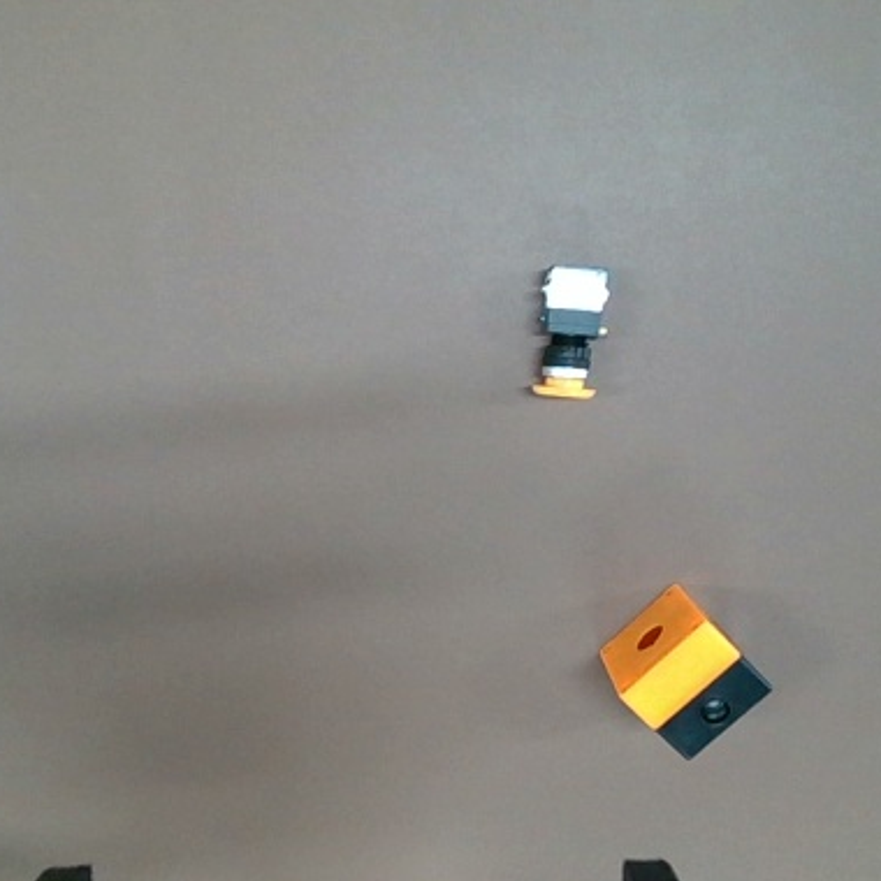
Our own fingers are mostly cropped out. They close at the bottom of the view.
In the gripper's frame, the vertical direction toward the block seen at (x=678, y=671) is down.
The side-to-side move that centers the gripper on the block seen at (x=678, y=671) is 7 inches right.
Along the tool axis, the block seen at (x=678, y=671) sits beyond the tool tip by 15 inches.
